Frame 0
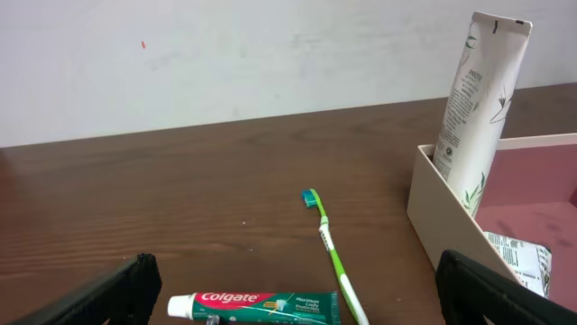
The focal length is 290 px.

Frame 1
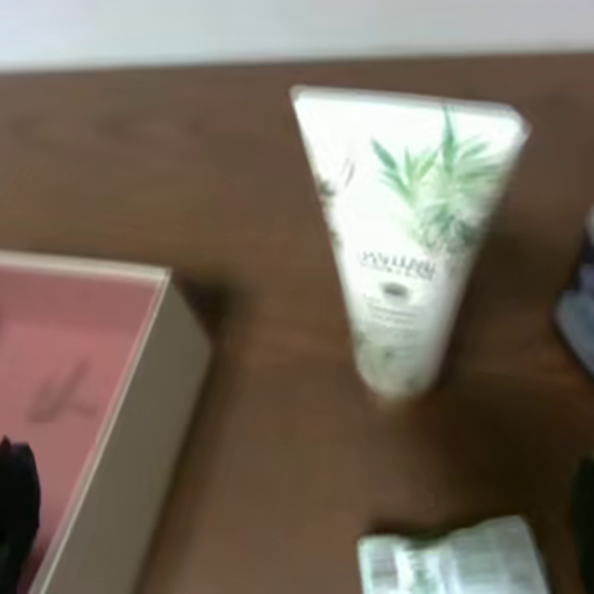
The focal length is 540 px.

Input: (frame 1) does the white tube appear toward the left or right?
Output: Right.
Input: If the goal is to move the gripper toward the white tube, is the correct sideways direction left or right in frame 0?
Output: Right.
